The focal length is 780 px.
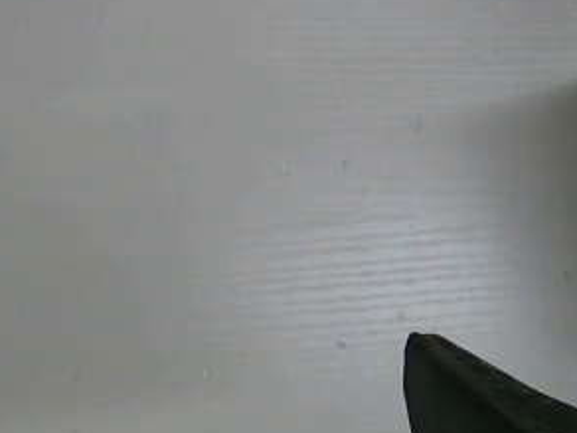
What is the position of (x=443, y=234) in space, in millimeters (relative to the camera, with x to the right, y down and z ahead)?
(57, 7, 293)

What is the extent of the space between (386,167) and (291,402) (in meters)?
0.095

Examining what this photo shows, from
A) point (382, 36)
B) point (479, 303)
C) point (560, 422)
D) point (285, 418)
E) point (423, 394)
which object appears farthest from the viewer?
point (382, 36)

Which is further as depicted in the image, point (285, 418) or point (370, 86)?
point (370, 86)

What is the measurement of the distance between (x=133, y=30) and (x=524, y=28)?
0.155m

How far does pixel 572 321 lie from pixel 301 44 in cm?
14.5

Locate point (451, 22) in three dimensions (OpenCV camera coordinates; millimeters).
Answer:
(63, -76, 319)

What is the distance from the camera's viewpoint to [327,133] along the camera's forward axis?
0.298 metres

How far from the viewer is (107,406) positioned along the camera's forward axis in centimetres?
25.8

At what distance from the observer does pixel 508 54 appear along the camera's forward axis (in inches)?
12.54

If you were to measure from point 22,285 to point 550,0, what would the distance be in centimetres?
23.6

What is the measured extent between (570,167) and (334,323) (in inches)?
4.38

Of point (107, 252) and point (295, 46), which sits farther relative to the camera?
point (295, 46)

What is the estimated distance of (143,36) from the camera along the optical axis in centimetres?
29.8

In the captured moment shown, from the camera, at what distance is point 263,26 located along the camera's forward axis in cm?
30.6

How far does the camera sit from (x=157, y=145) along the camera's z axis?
0.287m

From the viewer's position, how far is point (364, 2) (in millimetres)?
316

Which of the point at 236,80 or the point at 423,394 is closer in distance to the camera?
the point at 423,394

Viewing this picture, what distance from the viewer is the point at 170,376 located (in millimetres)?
264

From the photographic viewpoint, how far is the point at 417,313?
0.930 ft

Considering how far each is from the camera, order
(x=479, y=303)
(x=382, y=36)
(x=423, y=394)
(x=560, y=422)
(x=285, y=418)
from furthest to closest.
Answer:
(x=382, y=36), (x=479, y=303), (x=285, y=418), (x=423, y=394), (x=560, y=422)

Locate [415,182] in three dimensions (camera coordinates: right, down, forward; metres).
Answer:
(0.047, -0.012, 0.298)

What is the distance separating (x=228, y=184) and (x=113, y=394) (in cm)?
8.6
